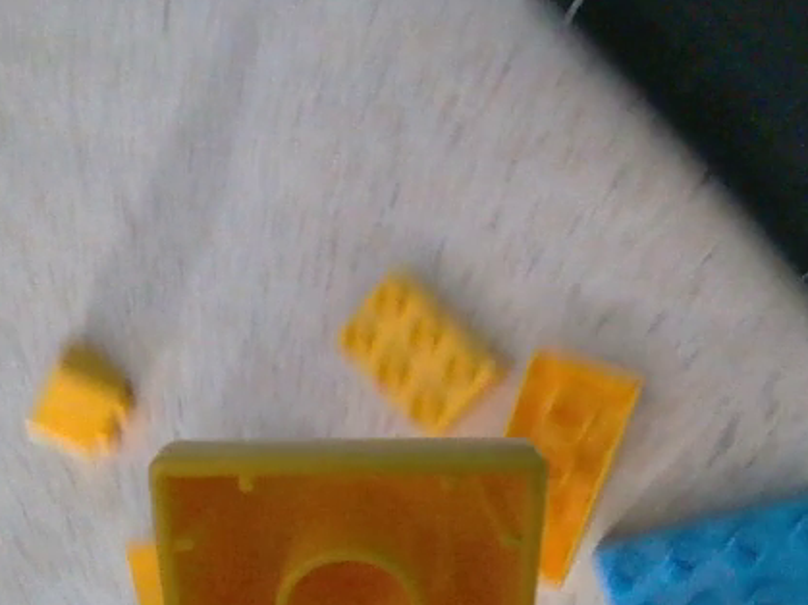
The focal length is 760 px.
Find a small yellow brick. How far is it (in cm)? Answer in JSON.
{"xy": [404, 340], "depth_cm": 23.9}
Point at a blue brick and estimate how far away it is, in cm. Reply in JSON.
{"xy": [776, 565], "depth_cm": 19.6}
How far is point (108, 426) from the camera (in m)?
0.311
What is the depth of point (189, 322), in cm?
30.1
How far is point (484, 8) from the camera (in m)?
0.238
